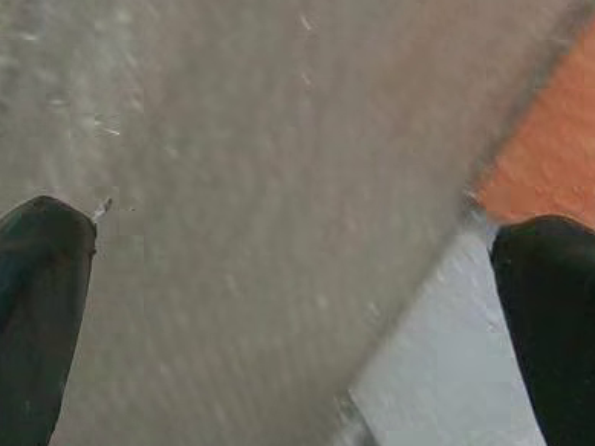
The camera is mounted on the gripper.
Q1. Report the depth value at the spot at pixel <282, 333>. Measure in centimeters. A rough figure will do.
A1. Roughly 32cm from the viewpoint.

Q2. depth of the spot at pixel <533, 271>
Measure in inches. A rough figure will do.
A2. It's roughly 4in from the lens.

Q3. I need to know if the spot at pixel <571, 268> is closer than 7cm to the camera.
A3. No

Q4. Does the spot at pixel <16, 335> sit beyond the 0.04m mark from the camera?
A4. Yes

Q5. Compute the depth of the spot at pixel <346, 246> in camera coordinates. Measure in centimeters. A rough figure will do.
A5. 30cm from the camera.

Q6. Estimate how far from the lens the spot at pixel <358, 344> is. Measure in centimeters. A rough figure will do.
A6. The camera is 37cm from the spot at pixel <358, 344>.

